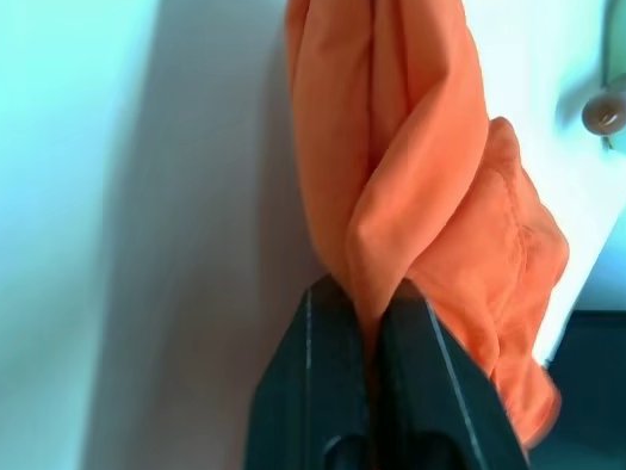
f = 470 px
How far from point (x=97, y=432) is point (x=411, y=106) in centimetres? Round it. Answer: 8 centimetres.
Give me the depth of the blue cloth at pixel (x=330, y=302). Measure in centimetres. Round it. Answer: No blue cloth in this image.
i need the depth for the orange cloth at pixel (x=409, y=186)
Measure in centimetres. Round it. Answer: 8 centimetres.
Roughly how far is point (x=423, y=320) from point (x=94, y=113) in the actual scene in centimetres? Round it. Answer: 6 centimetres.
